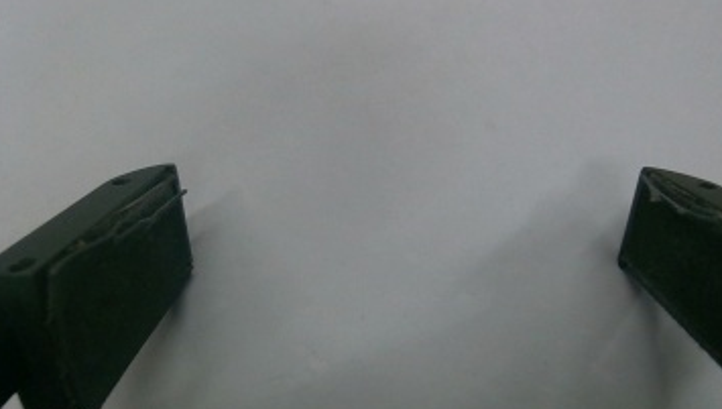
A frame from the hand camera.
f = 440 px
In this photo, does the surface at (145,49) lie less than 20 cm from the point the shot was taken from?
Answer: yes
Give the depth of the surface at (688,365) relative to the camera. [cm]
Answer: 8.7 cm
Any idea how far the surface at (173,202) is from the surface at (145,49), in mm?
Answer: 62 mm
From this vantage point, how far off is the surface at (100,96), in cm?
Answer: 11.3 cm
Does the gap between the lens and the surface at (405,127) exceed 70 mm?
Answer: yes
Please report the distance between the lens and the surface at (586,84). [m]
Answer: 0.113 m
